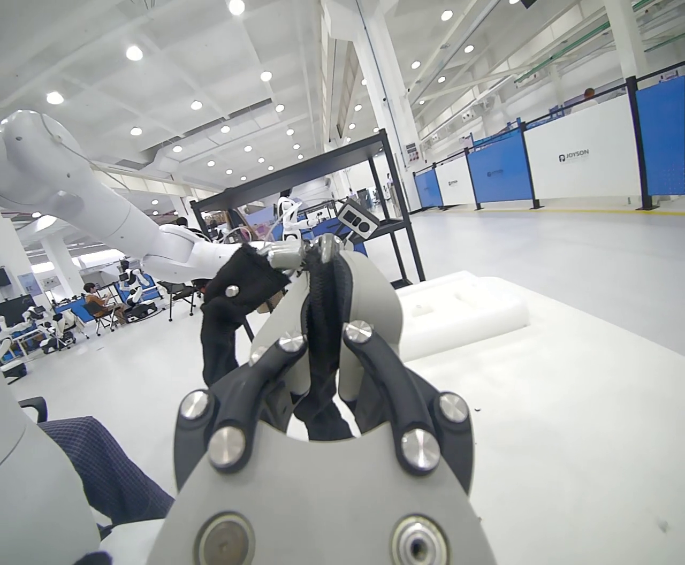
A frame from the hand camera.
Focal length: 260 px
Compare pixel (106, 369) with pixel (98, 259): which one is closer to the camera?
Pixel (106, 369)
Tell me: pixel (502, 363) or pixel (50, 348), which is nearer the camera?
Pixel (502, 363)
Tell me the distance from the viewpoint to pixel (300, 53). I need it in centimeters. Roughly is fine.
Approx. 396 centimetres
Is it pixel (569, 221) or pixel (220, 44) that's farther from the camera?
Pixel (220, 44)
